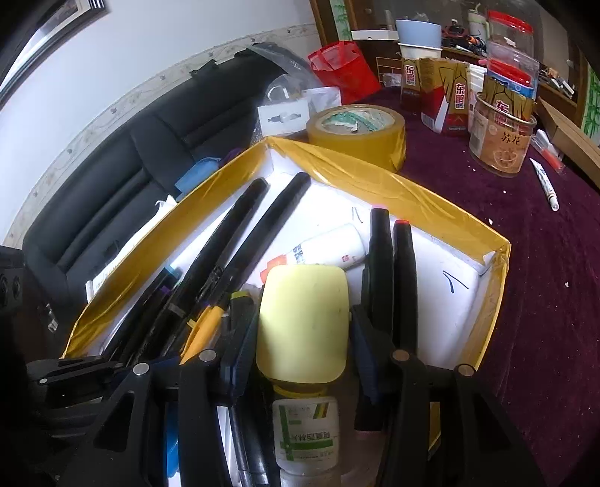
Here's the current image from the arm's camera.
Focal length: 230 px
Which is at less depth: the surface at (369, 372) or the surface at (324, 212)? Answer in a sentence.

Between the surface at (369, 372) and the surface at (324, 212), the one that comes first in depth is the surface at (369, 372).

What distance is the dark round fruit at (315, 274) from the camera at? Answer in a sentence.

I can't answer that: there isn't a dark round fruit in the photo.

What's the depth of the gold-taped box at (374, 187) in this frame? Answer in a sentence.

The depth of the gold-taped box at (374, 187) is 6.6 inches.

I need the actual distance from the surface at (435, 246) to the surface at (241, 249), not the on-screen one. Answer in a sentence.

The 3D distance between the surface at (435, 246) and the surface at (241, 249) comes to 5.8 inches.

